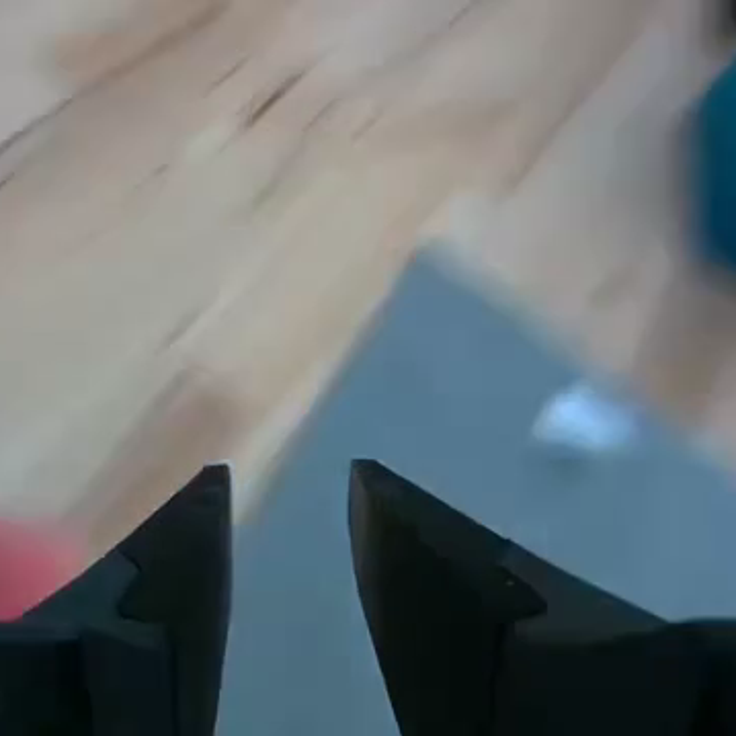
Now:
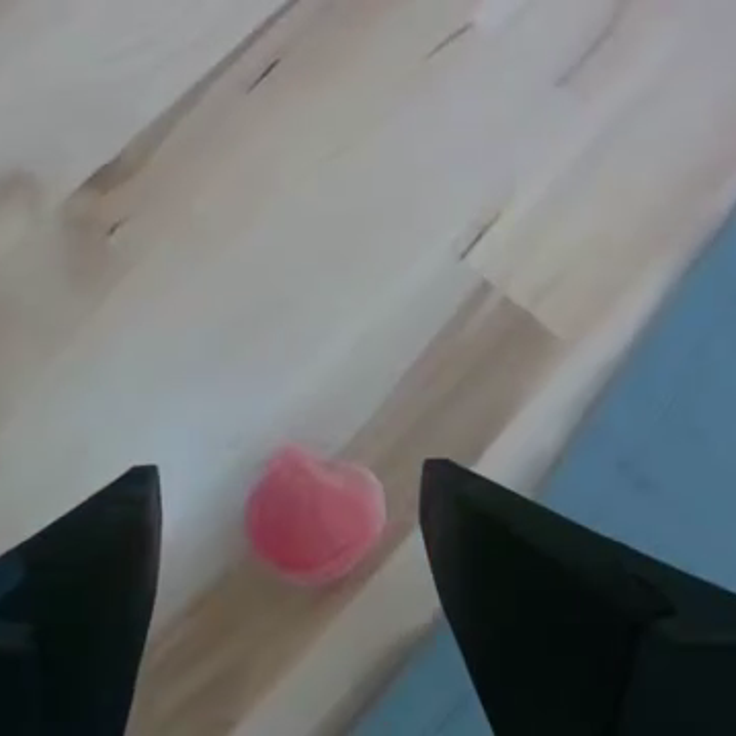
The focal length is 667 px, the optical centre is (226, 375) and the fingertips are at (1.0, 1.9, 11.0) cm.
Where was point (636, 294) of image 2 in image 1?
[306, 381]
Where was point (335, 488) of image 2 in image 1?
[40, 555]
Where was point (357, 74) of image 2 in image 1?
[80, 193]
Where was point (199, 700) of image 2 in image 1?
out of view
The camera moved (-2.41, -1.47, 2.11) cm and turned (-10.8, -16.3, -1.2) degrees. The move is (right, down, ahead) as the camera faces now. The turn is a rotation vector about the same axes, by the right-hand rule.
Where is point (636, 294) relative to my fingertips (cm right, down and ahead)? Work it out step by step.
Match in image 1: (306, 381)
Lens distortion: small
Without the rotation = (306, 381) rotated by (10.8, 16.3, 1.2) degrees = (516, 252)
Disparity in x = 516 - 636 = -120 px
Pixels from centre = 516 - 226 = 290 px
Depth = (focal length × move right - pixels from centre × move ahead) / disparity = (667 × (-2.41) - 290 × 2.11) / (-120) = (-1607.47 - 611.9) / (-120) = -2219.37 / (-120) = 18.5 cm
Right of the camera = (x - centre x) × depth / focal length = (636 - 226) × 18.5 / 667 = 11.4 cm
Down from the camera = (y - centre y) × depth / focal length = (294 - 375) × 18.5 / 667 = -2.2 cm
Offset = (right, down, depth) - fingertips = (11.4, -2.2, 18.5) - (1.0, 1.9, 11.0) = (10.4, -4.1, 7.5) cm
If I closed now, would that point be between the fingertips? no
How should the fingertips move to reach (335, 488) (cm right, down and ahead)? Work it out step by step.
Match in image 1: (40, 555)
Lens distortion: small
Without the rotation = (40, 555) rotated by (10.8, 16.3, 1.2) degrees = (235, 419)
Disparity in x = 235 - 335 = -100 px
Pixels from centre = 235 - 226 = 9 px
Depth = (focal length × move right - pixels from centre × move ahead) / disparity = (667 × (-2.41) - 9 × 2.11) / (-100) = (-1607.47 - 18.99) / (-100) = -1626.46 / (-100) = 16.3 cm
Right of the camera = (x - centre x) × depth / focal length = (335 - 226) × 16.3 / 667 = 2.7 cm
Down from the camera = (y - centre y) × depth / focal length = (488 - 375) × 16.3 / 667 = 2.8 cm
Offset = (right, down, depth) - fingertips = (2.7, 2.8, 16.3) - (1.0, 1.9, 11.0) = (1.7, 0.9, 5.3) cm
If I closed now, would that point be between the fingertips? no
